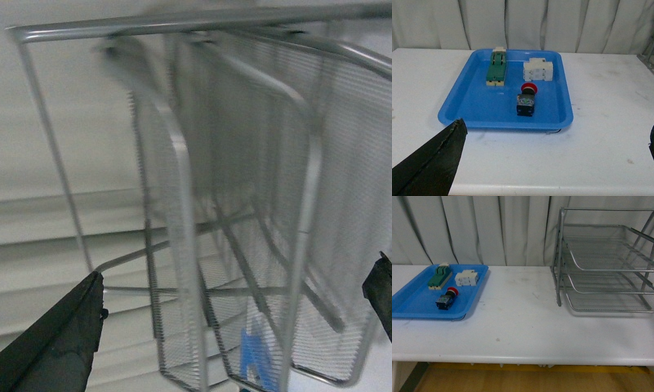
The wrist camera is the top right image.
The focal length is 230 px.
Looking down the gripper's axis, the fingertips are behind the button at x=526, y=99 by 30.7 centimeters.
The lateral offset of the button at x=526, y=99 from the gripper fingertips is 2.4 centimeters left.
